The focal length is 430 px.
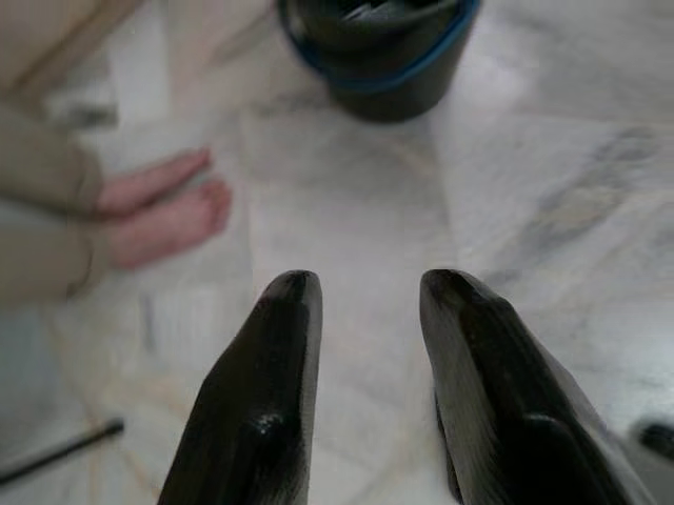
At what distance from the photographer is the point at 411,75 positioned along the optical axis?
529 millimetres

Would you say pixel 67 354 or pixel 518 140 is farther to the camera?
pixel 67 354

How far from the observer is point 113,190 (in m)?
0.72

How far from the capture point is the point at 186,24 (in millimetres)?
855

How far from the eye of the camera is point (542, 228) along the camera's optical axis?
2.141 ft

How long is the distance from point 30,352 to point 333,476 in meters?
0.63

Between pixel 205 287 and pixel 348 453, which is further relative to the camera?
pixel 205 287

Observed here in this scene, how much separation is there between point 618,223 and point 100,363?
2.991ft

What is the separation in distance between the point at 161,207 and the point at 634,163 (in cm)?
76.5

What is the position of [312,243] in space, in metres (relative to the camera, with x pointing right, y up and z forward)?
(-0.048, 0.012, 0.719)

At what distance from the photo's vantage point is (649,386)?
1.947 ft

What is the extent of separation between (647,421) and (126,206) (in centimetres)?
86.0

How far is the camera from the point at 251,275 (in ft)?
2.38

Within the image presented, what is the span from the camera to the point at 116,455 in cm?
76.1

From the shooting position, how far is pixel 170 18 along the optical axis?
86.1 centimetres

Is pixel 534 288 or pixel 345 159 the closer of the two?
pixel 534 288

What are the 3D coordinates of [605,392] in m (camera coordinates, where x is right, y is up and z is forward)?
(0.371, -0.201, 0.600)

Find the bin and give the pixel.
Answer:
[379, 53]
